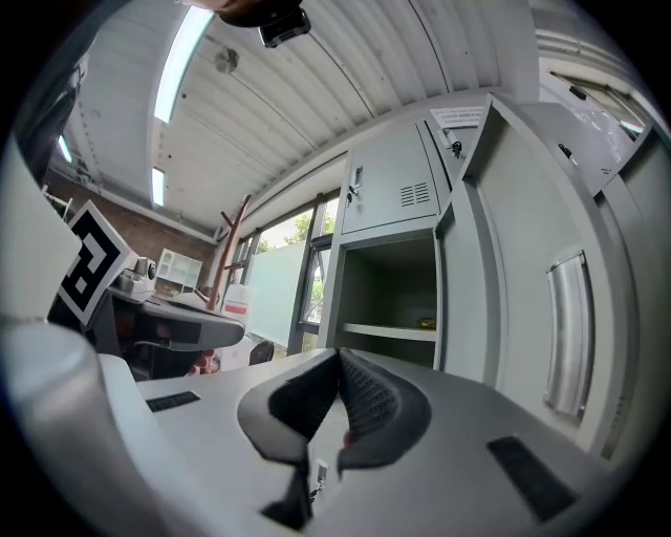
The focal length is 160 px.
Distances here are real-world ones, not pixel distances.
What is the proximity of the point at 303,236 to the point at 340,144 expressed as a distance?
1186 mm

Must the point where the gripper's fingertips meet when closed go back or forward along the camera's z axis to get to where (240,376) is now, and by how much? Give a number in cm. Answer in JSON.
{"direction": "back", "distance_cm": 4.8}

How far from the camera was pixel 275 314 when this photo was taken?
6.313 ft

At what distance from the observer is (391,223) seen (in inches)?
14.16

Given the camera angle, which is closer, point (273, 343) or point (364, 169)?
point (364, 169)

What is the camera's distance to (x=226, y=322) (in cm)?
13.5

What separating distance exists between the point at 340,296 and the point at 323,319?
7.5cm

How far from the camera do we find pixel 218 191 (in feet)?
7.419

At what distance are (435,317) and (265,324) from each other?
6.835 feet

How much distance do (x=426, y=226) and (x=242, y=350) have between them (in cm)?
179.6

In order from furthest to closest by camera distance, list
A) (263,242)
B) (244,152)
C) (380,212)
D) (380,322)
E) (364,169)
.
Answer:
1. (263,242)
2. (244,152)
3. (380,322)
4. (364,169)
5. (380,212)

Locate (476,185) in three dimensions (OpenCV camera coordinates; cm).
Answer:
(17.1, -10.5, 14.5)

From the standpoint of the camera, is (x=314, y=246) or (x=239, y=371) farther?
(x=314, y=246)

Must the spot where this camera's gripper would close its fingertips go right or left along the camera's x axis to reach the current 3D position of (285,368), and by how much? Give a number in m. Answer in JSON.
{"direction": "left", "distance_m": 0.021}

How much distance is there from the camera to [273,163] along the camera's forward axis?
1.806 metres

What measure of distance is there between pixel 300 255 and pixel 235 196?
1894 millimetres

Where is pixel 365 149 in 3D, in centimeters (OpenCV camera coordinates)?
(10.3, -46.3, 51.8)

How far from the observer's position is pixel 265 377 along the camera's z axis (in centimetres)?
6.2

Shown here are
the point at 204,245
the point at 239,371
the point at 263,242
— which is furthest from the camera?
the point at 204,245

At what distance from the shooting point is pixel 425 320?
1.774 feet

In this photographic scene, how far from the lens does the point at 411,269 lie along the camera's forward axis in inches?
22.98

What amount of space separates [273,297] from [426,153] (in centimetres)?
215.9

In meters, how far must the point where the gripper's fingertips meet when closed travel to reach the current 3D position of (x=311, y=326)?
1.380

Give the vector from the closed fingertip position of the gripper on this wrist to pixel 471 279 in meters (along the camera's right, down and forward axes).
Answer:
(0.163, -0.042, 0.047)

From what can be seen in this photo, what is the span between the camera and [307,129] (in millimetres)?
1372

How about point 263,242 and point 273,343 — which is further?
point 263,242

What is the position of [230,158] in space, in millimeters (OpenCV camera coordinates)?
(-1492, -1528, 1659)
